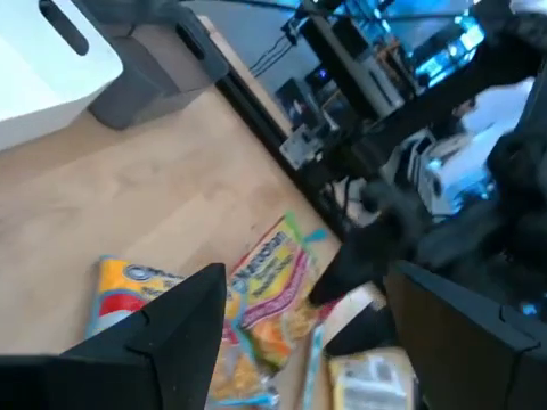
The spot at column 79, row 235 appears at a camera distance of 30.2 cm.
Judging by eye, the spot at column 204, row 328 is 8.3 cm from the camera.
distance from the spot at column 215, row 334 to the spot at column 359, row 301 is roughly 56.9 cm
Measured point to point, the spot at column 79, row 235 and the spot at column 147, row 26 are 34.3 cm apart.
The distance from the camera to the spot at column 326, row 220 comes out to 68.2 cm.
As the crow flies, the spot at column 169, row 21 to the spot at column 204, row 328 is 52.5 cm.
The image puts the spot at column 169, row 21 at a depth of 50.7 cm.
The estimated depth of the spot at column 359, row 301 from the camera is 62.3 cm.
